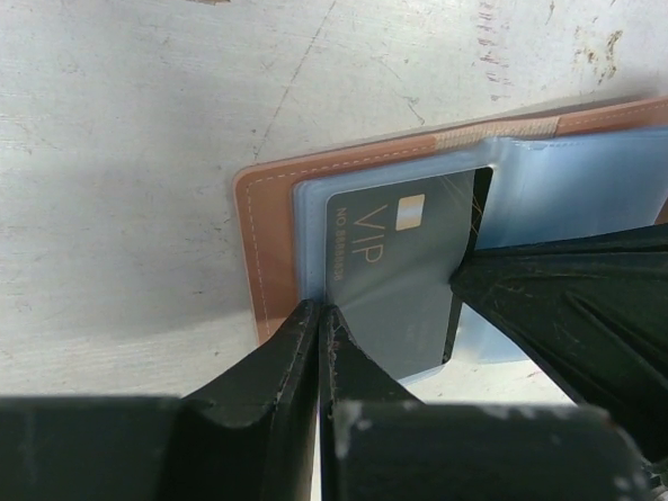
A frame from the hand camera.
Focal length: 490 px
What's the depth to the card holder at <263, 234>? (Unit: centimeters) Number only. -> 13.5
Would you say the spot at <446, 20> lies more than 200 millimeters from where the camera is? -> nope
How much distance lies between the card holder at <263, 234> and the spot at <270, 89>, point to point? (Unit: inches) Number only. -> 1.5
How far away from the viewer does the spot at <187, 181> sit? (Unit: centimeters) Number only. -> 12.1
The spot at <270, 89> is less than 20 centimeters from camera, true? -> yep
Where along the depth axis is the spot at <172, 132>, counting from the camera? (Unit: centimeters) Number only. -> 11.3
